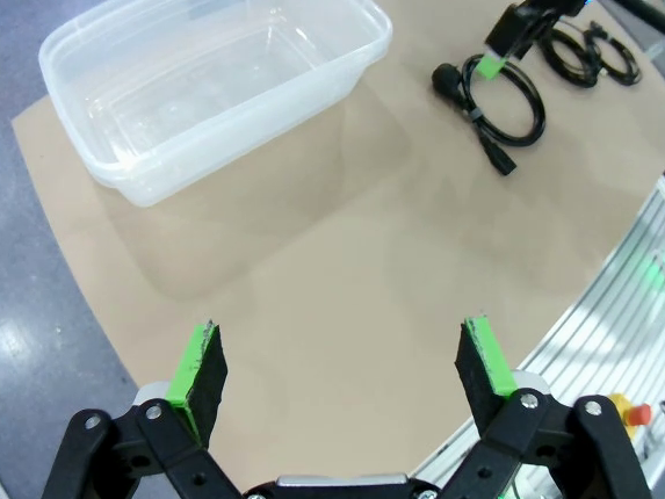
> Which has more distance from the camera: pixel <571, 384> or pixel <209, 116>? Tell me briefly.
Of pixel <209, 116> and pixel <571, 384>, the more distant from the viewpoint is pixel <571, 384>.
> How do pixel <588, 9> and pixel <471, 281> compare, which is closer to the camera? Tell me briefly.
Of pixel <588, 9> and pixel <471, 281>, the one in front from the camera's view is pixel <471, 281>.
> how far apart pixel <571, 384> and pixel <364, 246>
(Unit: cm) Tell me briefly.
The actual distance between pixel <571, 384> and pixel <364, 246> is close to 46.7 centimeters.
